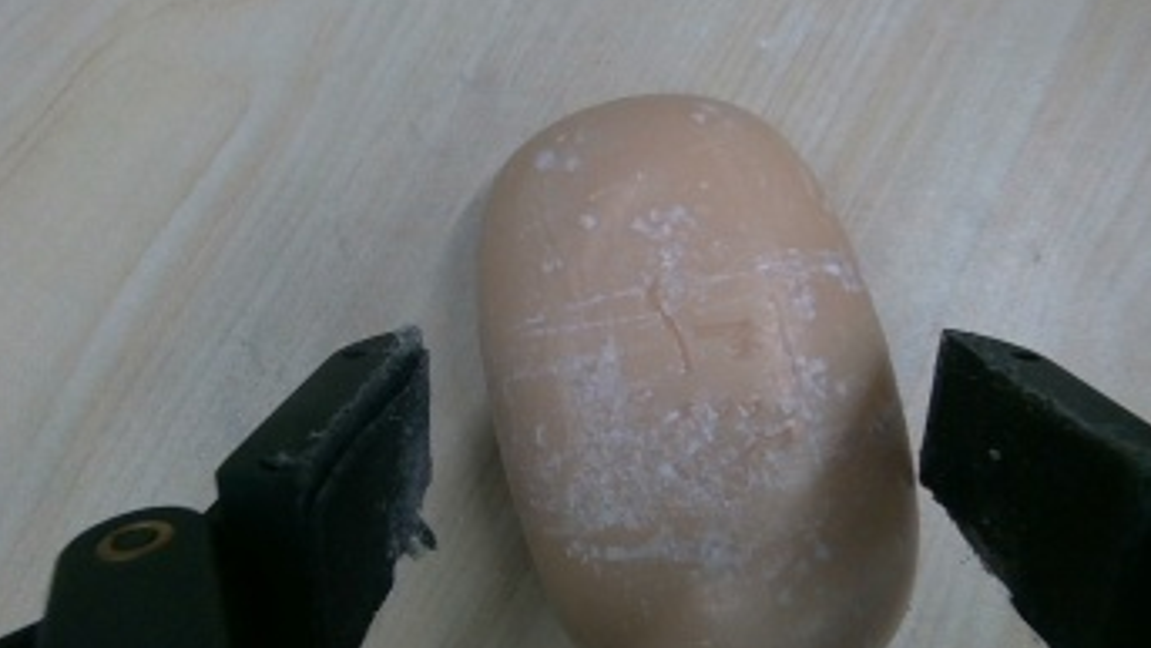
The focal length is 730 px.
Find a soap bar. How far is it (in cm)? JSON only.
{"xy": [689, 381], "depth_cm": 9.8}
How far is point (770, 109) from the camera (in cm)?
13.4
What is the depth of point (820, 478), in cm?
9.8
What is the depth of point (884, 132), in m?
0.134
